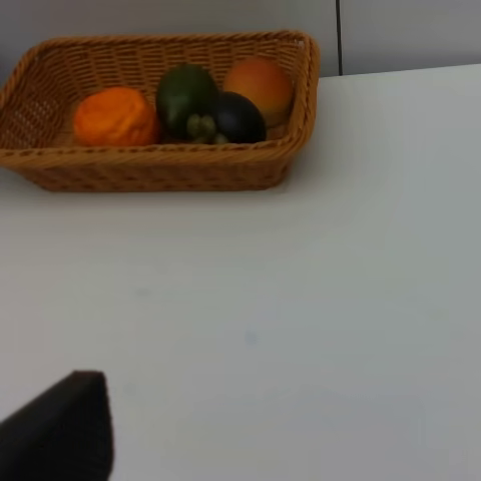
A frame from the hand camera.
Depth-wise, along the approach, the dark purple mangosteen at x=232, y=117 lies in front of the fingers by 0.42 meters.
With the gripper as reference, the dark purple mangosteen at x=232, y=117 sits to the left.
